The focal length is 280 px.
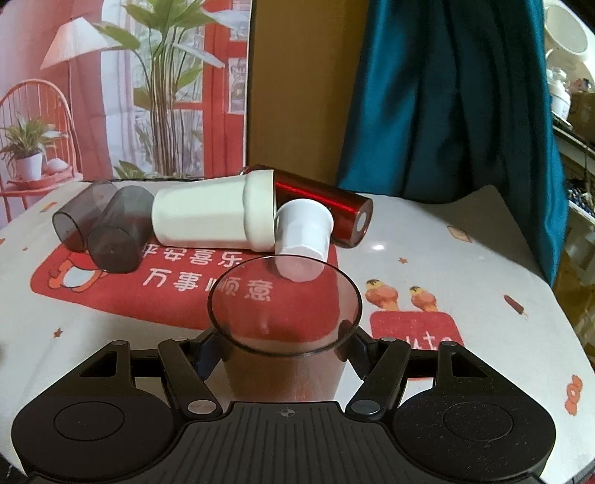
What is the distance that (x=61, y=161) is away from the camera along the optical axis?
1.899 feet

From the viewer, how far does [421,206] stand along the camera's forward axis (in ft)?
1.54

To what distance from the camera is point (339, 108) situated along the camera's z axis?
17.75 inches

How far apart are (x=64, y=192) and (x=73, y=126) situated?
0.26 meters

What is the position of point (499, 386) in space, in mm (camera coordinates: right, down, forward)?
(57, 34, 53)

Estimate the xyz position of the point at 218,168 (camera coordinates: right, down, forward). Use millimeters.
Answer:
(-178, -239, 684)

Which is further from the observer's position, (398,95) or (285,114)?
(285,114)

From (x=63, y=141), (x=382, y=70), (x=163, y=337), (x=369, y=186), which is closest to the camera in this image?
(x=163, y=337)

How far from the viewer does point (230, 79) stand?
0.56 meters

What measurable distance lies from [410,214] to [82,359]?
486mm

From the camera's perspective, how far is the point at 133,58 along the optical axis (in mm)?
467

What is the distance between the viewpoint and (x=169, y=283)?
0.27m

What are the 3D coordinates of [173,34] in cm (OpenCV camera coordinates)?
(-26.9, -53.2, 45.3)

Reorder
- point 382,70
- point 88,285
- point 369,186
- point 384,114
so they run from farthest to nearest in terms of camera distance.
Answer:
point 369,186 → point 384,114 → point 382,70 → point 88,285

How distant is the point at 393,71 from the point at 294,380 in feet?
1.46

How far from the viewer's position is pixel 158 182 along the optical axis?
0.48 metres

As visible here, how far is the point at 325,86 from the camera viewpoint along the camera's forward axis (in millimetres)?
445

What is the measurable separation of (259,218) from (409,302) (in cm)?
17.4

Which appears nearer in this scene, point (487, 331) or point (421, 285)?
point (487, 331)

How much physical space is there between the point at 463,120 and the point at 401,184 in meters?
0.18

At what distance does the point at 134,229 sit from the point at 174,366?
229mm

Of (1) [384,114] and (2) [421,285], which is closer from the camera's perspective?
(2) [421,285]

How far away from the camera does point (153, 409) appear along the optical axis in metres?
0.05
